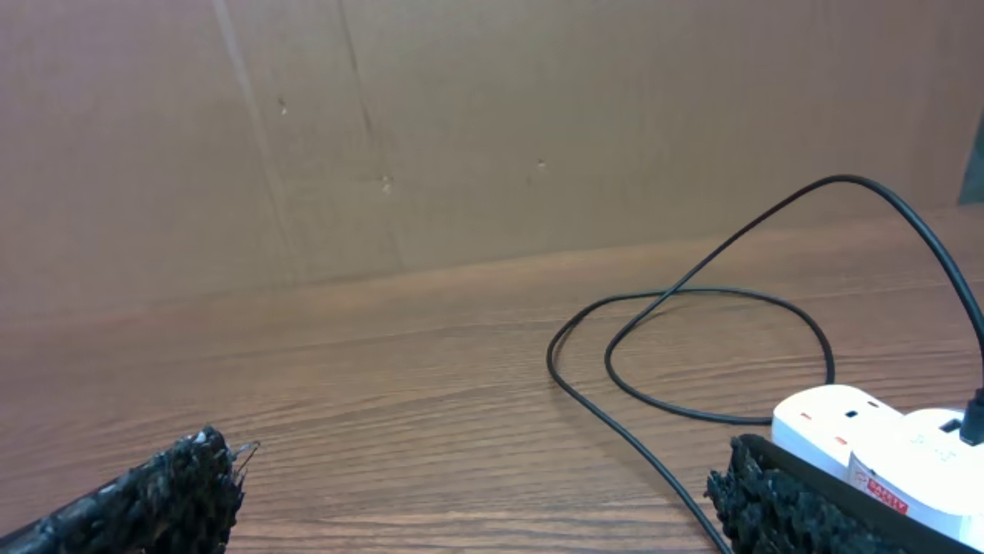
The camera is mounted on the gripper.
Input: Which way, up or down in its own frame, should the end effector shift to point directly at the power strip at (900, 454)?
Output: Down.
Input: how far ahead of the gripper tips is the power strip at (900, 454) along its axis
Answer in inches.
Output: 4.1 in.
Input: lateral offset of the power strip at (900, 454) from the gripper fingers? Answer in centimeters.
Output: Right by 19.1 cm.
